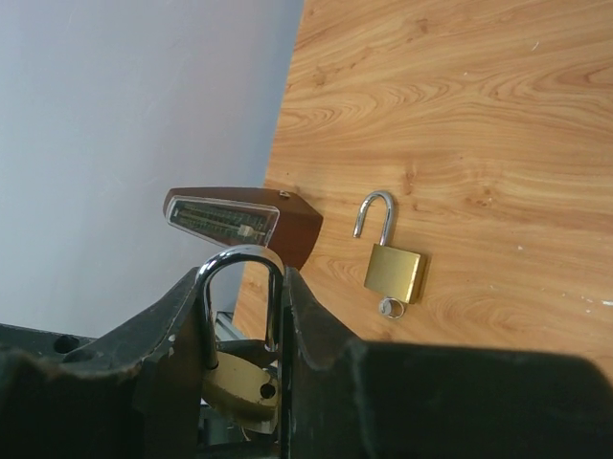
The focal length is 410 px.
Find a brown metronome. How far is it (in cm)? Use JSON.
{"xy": [264, 217], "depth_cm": 54.3}
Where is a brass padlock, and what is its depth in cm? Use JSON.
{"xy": [394, 274], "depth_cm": 42.0}
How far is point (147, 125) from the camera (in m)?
0.679
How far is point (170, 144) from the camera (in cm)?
70.0
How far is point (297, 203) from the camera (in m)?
0.590
